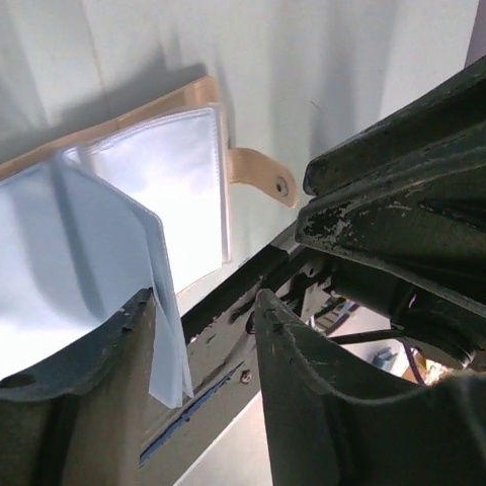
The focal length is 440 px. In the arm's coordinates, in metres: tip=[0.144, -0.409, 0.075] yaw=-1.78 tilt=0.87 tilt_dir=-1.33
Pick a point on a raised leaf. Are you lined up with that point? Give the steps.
Raised leaf: at (167, 335)
Going straight down, the gripper lands at: (96, 235)
Gap right in the image ≈ -0.012 m (measured in the arm's xy plane; from this camera angle, the point appears right of the landing spot)
Gap up in the image ≈ -0.012 m
Image right, in the arm's axes = (cos(yaw), sin(yaw)) = (cos(-1.78), sin(-1.78)) = (-0.208, -0.978)
Image up, in the arm's axes = (-sin(yaw), cos(yaw)) = (0.978, -0.208)
Move = gap right × image right + gap up × image up = -0.012 × (-0.208, -0.978) + (-0.012) × (0.978, -0.208) = (-0.009, 0.014) m
Goal = tip + move = (0.144, -0.409) + (-0.009, 0.014) = (0.135, -0.395) m
Distance to move = √((-0.009)² + 0.014²) = 0.017 m
Lined up (within 0.02 m)? 0.017 < 0.02, so yes
